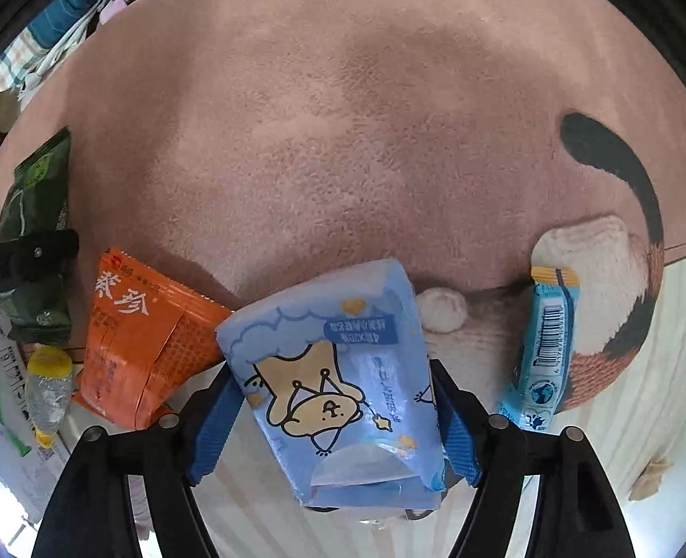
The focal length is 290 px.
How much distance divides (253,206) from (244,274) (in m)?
0.026

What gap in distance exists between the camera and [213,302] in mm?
103

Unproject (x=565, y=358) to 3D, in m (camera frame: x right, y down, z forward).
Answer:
(0.101, 0.034, 0.097)

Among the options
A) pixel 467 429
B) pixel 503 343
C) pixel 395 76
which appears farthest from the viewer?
pixel 503 343

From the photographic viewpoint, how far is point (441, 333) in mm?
108

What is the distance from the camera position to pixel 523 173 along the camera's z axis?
9.2 centimetres

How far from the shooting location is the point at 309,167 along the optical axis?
97 millimetres

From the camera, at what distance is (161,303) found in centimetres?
10.0

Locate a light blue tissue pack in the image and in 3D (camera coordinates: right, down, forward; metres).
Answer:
[335, 376], at (-0.002, 0.030, 0.085)

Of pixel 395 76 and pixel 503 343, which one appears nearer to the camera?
pixel 395 76

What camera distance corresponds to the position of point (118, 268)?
99mm

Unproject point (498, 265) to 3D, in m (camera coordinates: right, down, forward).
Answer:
(0.060, -0.006, 0.100)

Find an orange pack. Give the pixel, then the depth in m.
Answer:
(148, 334), 0.096 m

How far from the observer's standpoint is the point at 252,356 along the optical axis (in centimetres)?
8.7

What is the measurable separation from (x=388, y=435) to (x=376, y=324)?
0.135 feet

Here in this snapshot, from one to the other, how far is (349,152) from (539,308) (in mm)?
97

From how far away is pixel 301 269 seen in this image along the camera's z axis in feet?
0.344

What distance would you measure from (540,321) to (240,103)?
15.0cm

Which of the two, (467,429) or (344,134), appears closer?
(467,429)

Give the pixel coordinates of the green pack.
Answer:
[32,194]

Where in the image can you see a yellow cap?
(49,360)

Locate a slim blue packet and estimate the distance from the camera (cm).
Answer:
(544,343), 9.9 cm
